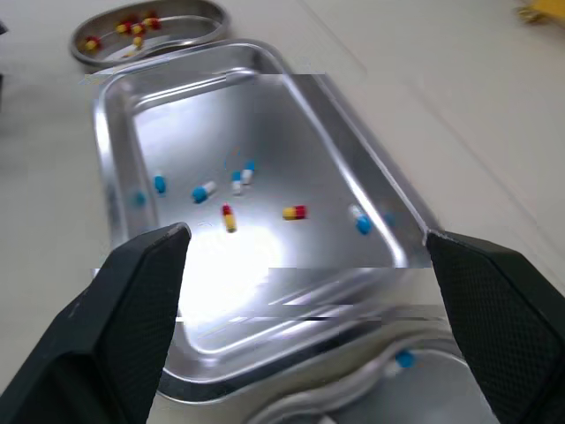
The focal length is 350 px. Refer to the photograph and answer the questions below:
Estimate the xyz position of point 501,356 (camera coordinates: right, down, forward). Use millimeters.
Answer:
(45, 29, 69)

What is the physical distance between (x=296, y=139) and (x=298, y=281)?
13.5 centimetres

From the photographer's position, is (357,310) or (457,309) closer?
(457,309)

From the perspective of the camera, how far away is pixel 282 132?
12.41 inches

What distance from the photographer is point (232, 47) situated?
350 millimetres

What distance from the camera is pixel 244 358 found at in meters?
0.20

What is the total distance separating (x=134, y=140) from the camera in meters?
0.31

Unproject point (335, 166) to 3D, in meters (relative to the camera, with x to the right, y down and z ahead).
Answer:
(0.047, -0.039, 0.292)

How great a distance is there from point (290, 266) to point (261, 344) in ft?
0.20

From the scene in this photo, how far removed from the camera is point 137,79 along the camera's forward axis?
33.6 cm

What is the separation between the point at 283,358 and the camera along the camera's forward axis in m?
0.19

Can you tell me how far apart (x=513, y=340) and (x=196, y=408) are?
17.8 centimetres

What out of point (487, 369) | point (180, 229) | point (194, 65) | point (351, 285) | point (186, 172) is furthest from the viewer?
point (194, 65)

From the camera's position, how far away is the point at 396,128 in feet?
1.03

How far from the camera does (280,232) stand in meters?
0.26

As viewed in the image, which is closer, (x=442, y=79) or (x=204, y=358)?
(x=204, y=358)

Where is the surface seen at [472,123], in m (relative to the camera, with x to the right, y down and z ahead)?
(0.180, -0.084, 0.318)

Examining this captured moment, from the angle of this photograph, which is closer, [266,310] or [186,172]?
[266,310]

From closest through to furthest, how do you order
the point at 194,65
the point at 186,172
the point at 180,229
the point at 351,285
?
the point at 180,229, the point at 351,285, the point at 186,172, the point at 194,65

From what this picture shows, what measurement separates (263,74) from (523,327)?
13.48 inches

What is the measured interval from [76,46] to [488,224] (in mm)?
434

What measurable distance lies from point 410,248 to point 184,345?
0.16 meters

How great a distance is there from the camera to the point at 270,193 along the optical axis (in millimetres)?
278
